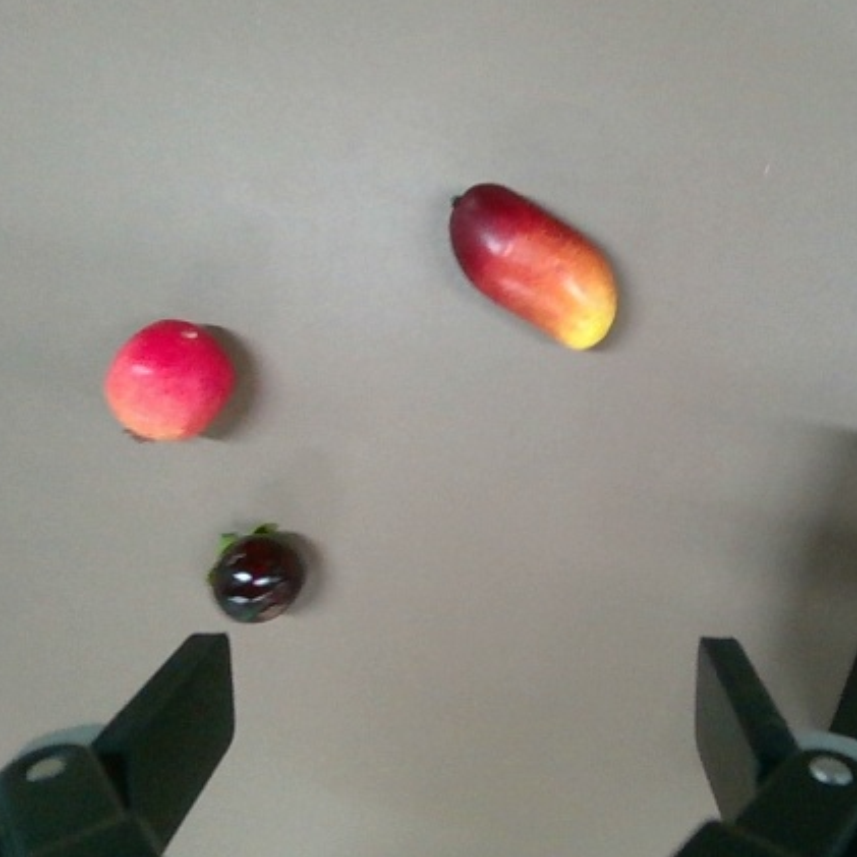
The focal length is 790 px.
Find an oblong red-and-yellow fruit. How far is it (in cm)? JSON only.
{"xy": [518, 253], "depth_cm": 46.1}
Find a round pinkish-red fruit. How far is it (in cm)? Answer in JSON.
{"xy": [169, 379], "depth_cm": 49.4}
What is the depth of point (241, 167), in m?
0.541
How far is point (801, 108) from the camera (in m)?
0.483
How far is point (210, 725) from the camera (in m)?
0.142
